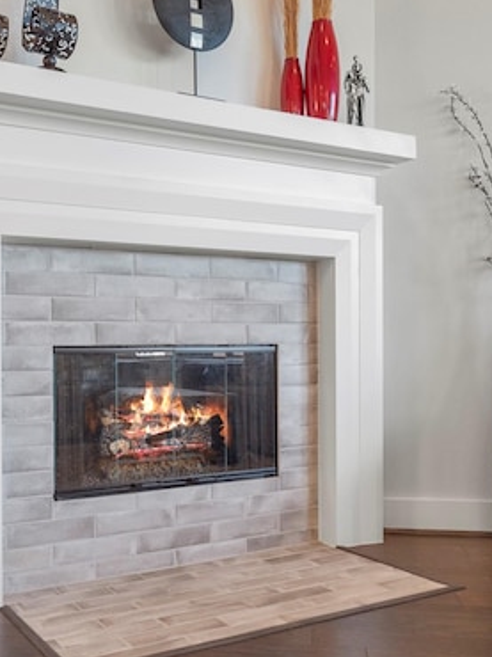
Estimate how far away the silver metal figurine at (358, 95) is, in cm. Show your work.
Opposite edges: (354, 55), (359, 126)
True size ≈ 26.0 cm
Size in the image = sqrt((359 - 354)^2 + (126 - 55)^2) = 71 px
Focal length ≈ 770 px
Depth = focal length * true size / size in the image = 770 * 26.0 / 71 = 282.0 cm
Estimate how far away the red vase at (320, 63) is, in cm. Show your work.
Opposite edges: (322, 18), (322, 119)
True size ≈ 35.3 cm
Size in the image = 119 - 18 = 101 px
Depth = focal length * true size / size in the image = 770 * 35.3 / 101 = 269.1 cm
